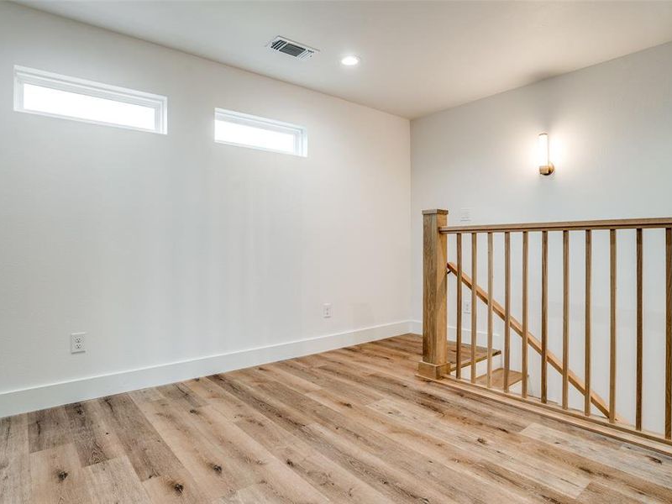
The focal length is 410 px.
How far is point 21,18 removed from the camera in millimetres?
2389

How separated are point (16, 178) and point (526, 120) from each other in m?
3.73

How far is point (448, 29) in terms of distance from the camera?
8.49ft

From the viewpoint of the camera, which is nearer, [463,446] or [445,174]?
[463,446]

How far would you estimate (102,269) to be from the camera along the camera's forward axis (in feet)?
8.66

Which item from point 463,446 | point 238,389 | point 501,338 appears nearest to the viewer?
point 463,446

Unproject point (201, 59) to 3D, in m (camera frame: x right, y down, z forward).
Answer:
(-0.99, -1.42, 3.02)

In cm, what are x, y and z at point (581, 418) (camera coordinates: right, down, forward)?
(129, 87, 208)

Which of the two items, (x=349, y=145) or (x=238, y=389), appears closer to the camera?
(x=238, y=389)

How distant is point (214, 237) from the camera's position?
309 cm

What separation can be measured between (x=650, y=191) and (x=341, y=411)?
263 cm

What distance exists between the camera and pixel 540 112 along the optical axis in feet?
11.1

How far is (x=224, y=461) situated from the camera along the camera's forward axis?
5.98 feet

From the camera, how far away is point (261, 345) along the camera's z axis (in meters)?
3.33

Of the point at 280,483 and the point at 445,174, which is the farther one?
the point at 445,174

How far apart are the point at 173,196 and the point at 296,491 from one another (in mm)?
2125

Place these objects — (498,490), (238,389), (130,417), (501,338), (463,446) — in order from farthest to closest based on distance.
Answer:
1. (501,338)
2. (238,389)
3. (130,417)
4. (463,446)
5. (498,490)

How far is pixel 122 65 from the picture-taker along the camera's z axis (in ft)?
8.88

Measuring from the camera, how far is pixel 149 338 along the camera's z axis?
281 centimetres

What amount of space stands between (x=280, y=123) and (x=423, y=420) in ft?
8.41

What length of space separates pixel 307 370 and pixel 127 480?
5.20ft

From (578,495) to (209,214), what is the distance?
2708 mm

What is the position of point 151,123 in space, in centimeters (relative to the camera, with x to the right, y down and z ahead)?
(-129, -90, 290)
